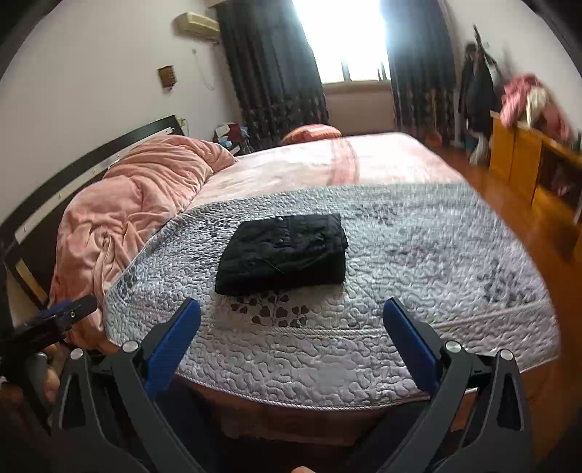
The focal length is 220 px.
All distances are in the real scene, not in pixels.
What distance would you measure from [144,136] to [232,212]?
4.517ft

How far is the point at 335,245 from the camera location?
1.616 ft

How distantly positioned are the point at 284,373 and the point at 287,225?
36.4 cm

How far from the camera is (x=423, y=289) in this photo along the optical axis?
42.8 centimetres

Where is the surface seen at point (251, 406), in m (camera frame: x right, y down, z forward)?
(-0.074, 0.312, 0.326)

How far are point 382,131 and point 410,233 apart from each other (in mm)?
3065

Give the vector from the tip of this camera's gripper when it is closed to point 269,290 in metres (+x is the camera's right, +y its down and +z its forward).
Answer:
(-0.054, 0.087, 0.388)

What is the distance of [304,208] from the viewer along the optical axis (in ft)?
2.66

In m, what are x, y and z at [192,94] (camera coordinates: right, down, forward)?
(-1.177, -1.702, 2.062)

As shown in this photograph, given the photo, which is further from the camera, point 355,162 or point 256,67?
point 256,67

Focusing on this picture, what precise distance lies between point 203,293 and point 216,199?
2.166 ft

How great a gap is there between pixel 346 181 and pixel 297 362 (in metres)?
0.77

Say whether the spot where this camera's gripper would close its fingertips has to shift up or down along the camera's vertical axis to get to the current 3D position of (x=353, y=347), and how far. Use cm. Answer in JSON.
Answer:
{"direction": "down", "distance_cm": 16.7}

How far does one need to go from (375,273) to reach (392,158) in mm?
858

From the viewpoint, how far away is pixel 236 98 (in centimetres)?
290.2

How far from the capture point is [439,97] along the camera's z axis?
231.9 centimetres

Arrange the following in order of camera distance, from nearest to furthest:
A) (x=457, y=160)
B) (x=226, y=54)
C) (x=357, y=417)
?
(x=357, y=417)
(x=457, y=160)
(x=226, y=54)

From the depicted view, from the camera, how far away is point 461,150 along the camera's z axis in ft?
7.77

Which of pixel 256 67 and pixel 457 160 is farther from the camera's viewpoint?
pixel 256 67

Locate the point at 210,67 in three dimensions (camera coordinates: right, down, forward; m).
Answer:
(-1.144, -2.391, 2.297)

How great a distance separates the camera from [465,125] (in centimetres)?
228.5

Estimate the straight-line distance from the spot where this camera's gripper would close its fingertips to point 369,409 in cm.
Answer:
31.9

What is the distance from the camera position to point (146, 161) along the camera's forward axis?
3.342ft

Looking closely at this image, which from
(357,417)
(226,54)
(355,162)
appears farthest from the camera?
(226,54)

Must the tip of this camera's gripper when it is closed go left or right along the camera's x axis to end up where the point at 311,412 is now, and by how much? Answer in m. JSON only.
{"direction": "right", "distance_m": 0.033}

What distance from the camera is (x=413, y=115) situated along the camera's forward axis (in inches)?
102.47

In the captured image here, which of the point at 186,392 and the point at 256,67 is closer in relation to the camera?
the point at 186,392
